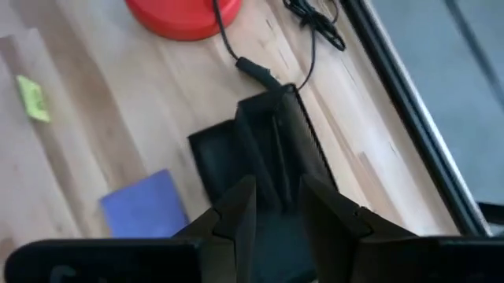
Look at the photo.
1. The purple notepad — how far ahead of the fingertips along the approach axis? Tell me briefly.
0.141 m along the approach axis.
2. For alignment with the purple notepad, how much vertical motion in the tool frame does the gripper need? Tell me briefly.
0.110 m down in the tool frame.
